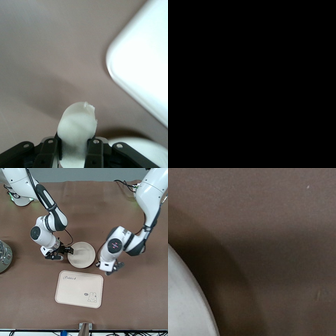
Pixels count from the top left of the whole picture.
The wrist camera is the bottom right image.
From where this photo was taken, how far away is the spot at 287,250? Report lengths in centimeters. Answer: I'd say 15.1 centimeters.
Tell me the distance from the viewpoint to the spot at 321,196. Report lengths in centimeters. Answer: 14.1 centimeters, roughly.
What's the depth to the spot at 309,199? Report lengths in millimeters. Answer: 143 millimeters or so.
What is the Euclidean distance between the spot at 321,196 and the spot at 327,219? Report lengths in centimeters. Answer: It's about 1.1 centimeters.
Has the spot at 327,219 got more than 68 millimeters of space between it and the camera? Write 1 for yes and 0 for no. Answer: 1
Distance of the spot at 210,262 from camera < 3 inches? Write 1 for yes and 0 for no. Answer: 0
